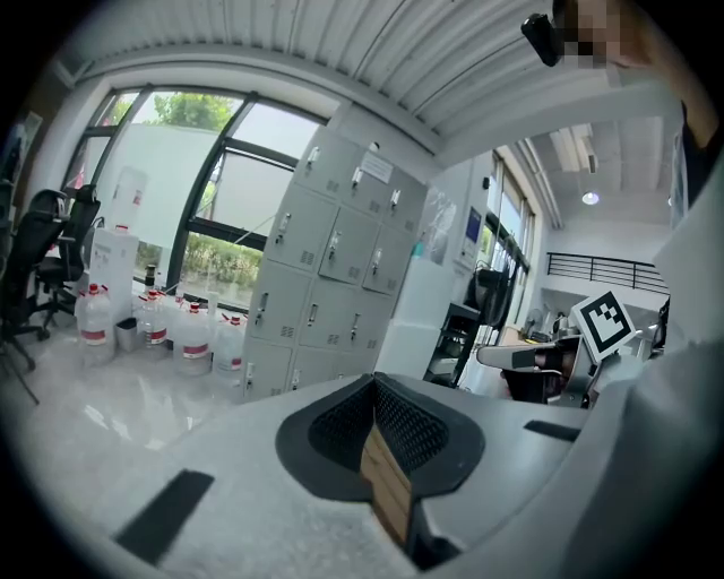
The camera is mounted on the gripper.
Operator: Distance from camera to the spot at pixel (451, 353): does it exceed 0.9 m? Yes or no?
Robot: yes
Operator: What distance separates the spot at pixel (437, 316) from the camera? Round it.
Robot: approximately 1.4 m
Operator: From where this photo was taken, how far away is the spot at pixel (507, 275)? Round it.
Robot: approximately 1.2 m
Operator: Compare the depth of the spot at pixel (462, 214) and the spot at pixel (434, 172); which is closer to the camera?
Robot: the spot at pixel (434, 172)
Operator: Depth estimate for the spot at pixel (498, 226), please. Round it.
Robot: approximately 2.9 m
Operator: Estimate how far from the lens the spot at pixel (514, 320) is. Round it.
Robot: approximately 4.1 m
